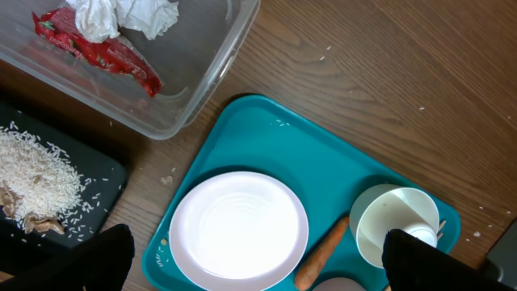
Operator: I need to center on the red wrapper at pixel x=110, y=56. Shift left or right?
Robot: left
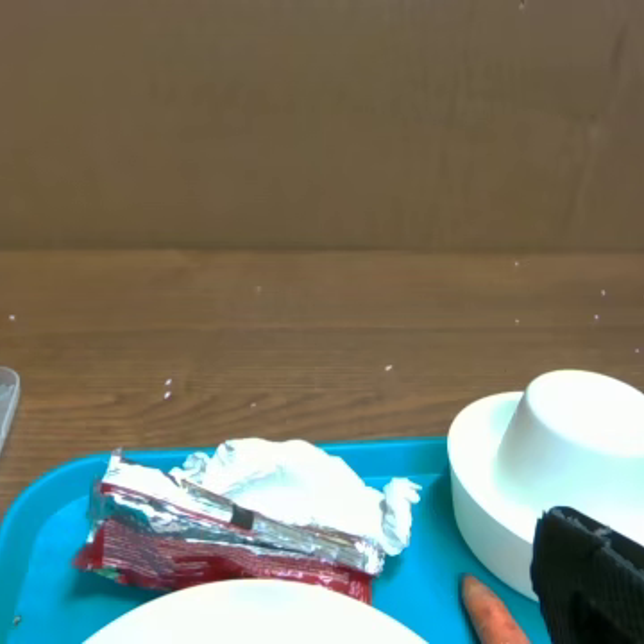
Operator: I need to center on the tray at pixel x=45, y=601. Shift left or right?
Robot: left
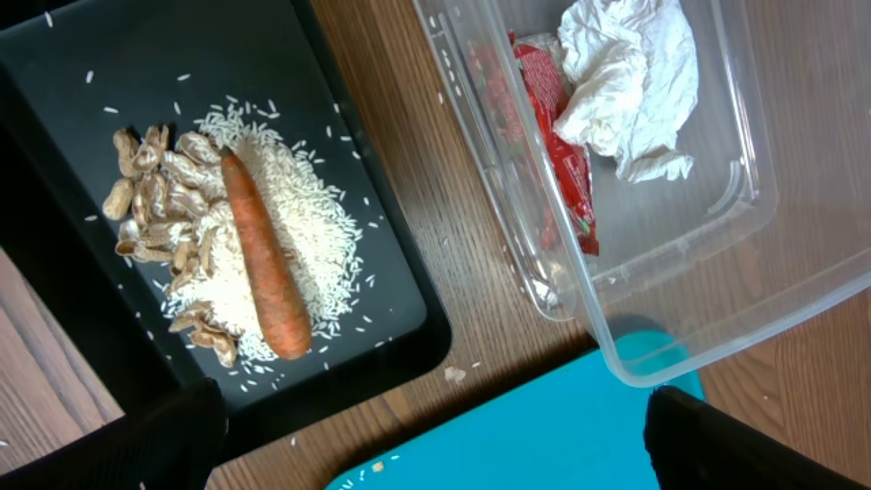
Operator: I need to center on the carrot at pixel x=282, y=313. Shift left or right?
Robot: left
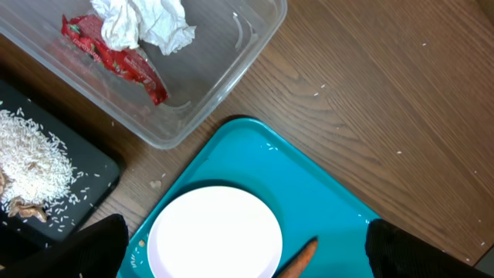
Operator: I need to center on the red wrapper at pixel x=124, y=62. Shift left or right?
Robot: left
